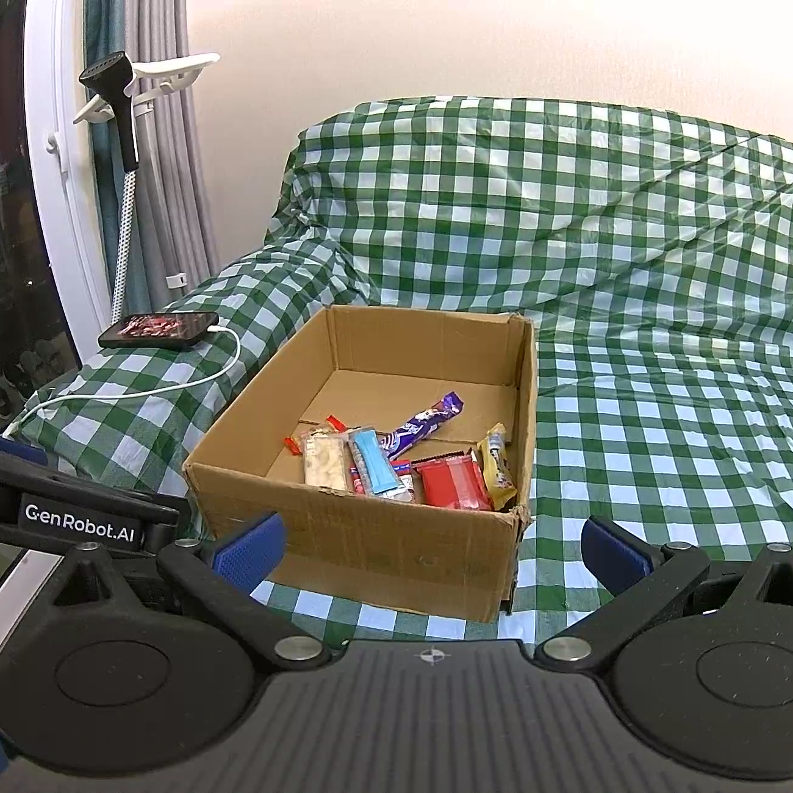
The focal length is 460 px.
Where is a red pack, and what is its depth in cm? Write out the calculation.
Pixel: (454, 482)
Endpoints: (424, 496), (482, 477)
Apparent span = √((482 - 424)² + (496 - 477)²) = 61 px
Actual span ≈ 6.0 cm
Depth = focal length · actual span / apparent span = 460 · 6.0 / 61 = 45.2 cm
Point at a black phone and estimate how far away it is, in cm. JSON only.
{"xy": [161, 330], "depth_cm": 47.5}
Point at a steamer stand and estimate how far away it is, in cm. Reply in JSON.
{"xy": [124, 122], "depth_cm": 60.2}
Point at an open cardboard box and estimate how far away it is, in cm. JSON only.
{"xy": [365, 537], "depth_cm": 33.4}
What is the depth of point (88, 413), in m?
0.36
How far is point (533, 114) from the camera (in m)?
0.70
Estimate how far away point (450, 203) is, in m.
0.78
